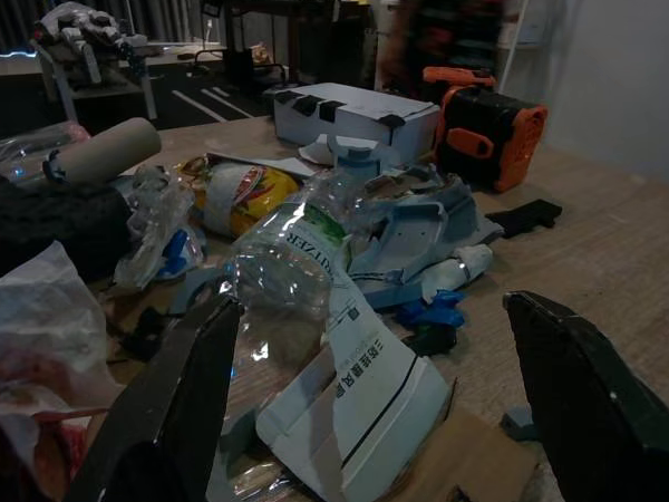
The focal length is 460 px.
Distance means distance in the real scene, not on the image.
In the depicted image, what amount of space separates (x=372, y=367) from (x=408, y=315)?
3.00 inches

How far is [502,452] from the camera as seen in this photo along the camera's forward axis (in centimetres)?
18.8

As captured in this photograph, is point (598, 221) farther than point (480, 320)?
Yes

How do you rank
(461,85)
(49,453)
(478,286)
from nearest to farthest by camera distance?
(49,453), (478,286), (461,85)

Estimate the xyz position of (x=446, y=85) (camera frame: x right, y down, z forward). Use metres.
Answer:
(0.123, -0.183, 0.494)

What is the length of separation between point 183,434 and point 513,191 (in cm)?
42.3

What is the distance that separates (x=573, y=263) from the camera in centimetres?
32.8

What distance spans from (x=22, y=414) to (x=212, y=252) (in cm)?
19.2

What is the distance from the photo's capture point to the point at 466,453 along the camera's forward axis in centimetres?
18.7

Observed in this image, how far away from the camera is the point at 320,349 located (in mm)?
213

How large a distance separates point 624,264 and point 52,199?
0.397 metres

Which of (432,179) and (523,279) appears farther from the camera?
(432,179)

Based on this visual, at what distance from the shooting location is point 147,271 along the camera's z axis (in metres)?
0.248

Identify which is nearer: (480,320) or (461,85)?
(480,320)

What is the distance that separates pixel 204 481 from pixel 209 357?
0.069 ft

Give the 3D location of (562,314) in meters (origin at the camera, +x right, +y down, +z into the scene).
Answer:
(0.046, 0.013, 0.090)

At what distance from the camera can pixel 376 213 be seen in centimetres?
33.4

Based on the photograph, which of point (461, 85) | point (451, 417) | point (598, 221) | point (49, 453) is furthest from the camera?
point (461, 85)

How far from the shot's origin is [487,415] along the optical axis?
0.214 meters

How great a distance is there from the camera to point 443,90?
1.632 feet

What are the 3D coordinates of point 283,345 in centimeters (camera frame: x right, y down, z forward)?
(-2.5, 4.6, 22.1)

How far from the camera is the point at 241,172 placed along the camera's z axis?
1.098 ft

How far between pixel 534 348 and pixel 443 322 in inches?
6.18
